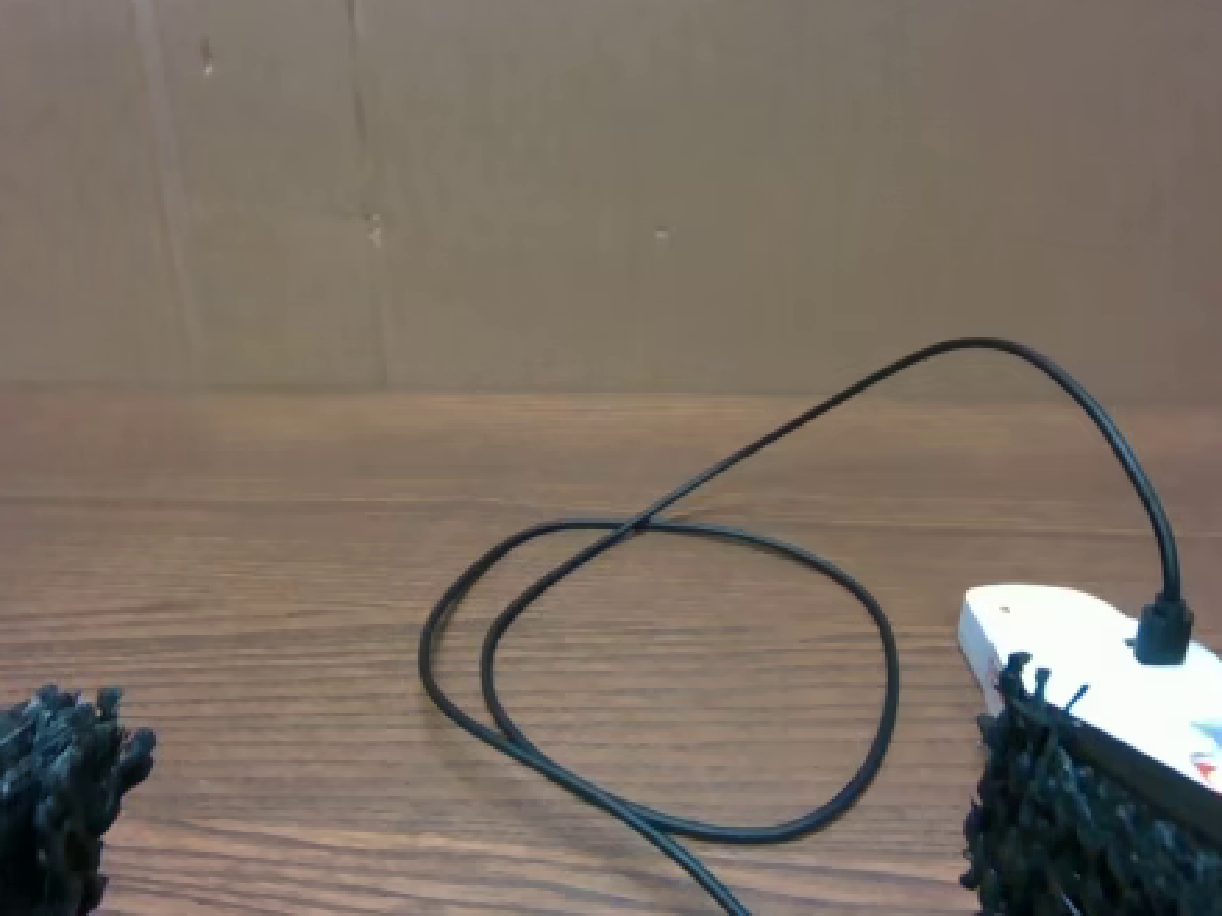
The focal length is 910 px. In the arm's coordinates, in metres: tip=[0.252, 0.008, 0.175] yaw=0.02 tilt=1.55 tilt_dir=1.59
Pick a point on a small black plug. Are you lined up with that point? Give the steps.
Small black plug: at (1162, 638)
Going straight down, the gripper lands: below the picture
Gap right in the picture ≈ 0.190 m
Gap up in the picture ≈ 0.159 m
Picture right, in the arm's axes = (cos(yaw), sin(yaw)) = (cos(0.02), sin(0.02)) = (1.000, 0.020)
Picture up, in the arm's axes = (-sin(yaw), cos(yaw)) = (-0.020, 1.000)
Move = gap right × picture right + gap up × picture up = 0.190 × (1.000, 0.020) + 0.159 × (-0.020, 1.000) = (0.187, 0.163) m
Goal = tip + move = (0.252, 0.008) + (0.187, 0.163) = (0.439, 0.171) m
Distance to move = √(0.187² + 0.163²) = 0.248 m
Lined up (within 0.02 m)? 0.248 ≥ 0.02, so no
